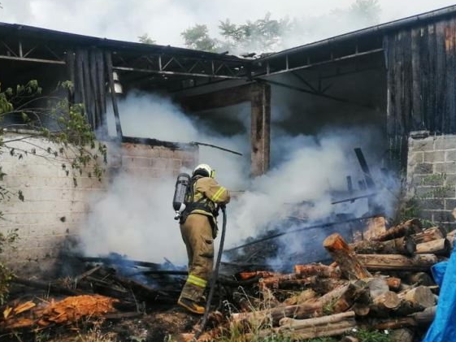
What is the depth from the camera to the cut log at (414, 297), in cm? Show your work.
Opposite edges: (398, 308), (436, 301)
Actual size across the view ≈ 37.5 cm
Size in the image = √((436 - 398)² + (308 - 301)²) = 39 px
Focal length ≈ 480 px
Distance from the camera = focal length · actual size / size in the image = 480 · 37.5 / 39 = 461.5 cm
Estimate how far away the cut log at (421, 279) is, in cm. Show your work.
Opposite edges: (406, 280), (433, 281)
Actual size across the view ≈ 33.8 cm
Size in the image = √((433 - 406)² + (281 - 280)²) = 27 px
Distance from the camera = focal length · actual size / size in the image = 480 · 33.8 / 27 = 600.9 cm
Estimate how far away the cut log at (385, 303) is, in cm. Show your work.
Opposite edges: (370, 304), (400, 304)
Actual size across the view ≈ 28.4 cm
Size in the image = 400 - 370 = 30 px
Distance from the camera = focal length · actual size / size in the image = 480 · 28.4 / 30 = 454.4 cm
